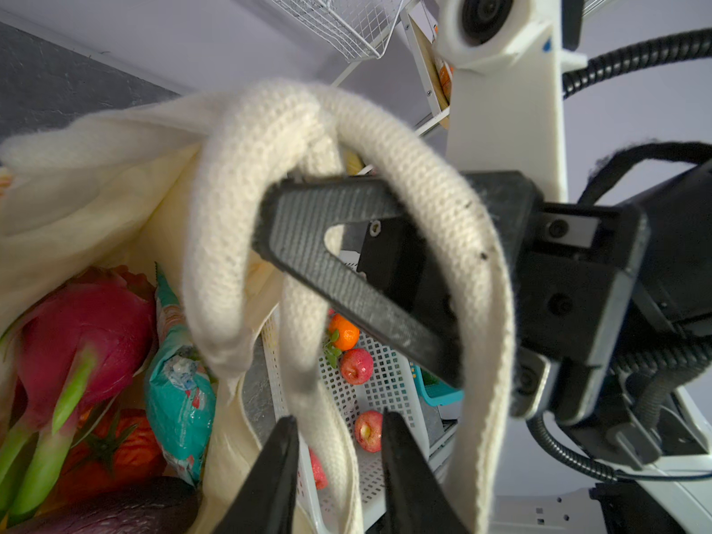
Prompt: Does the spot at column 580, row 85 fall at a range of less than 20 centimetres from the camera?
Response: Yes

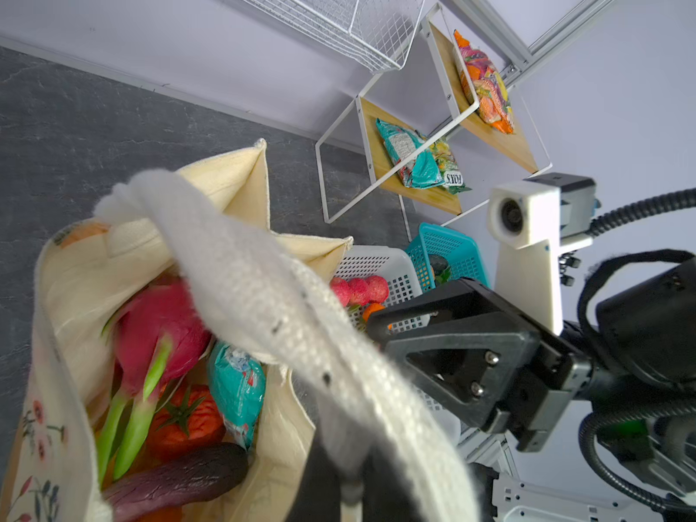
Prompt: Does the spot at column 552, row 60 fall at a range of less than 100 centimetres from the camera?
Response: Yes

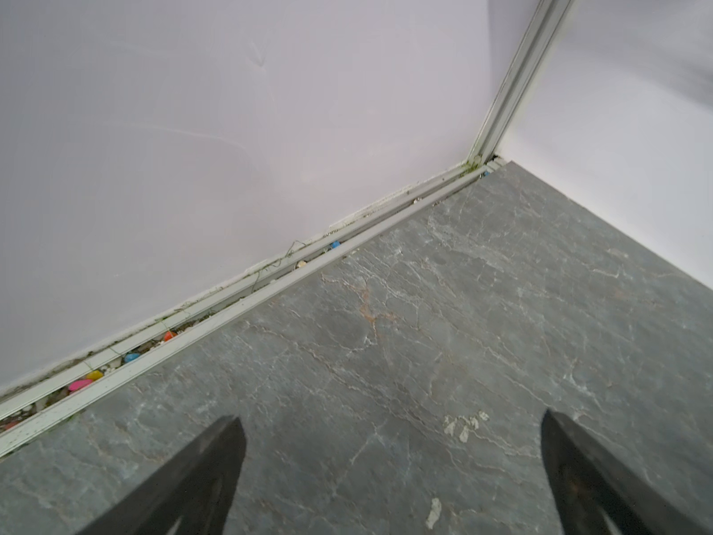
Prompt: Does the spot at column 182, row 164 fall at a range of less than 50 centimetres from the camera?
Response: Yes

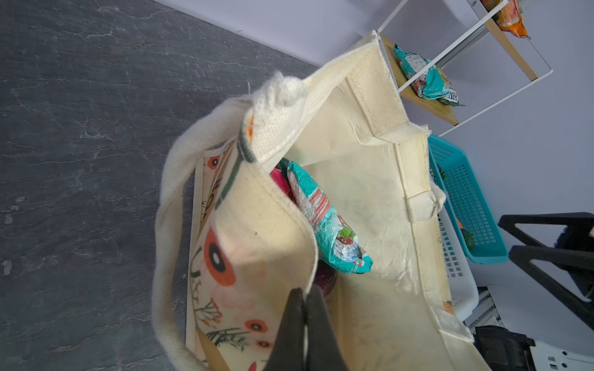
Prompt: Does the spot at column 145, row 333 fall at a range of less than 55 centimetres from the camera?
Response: Yes

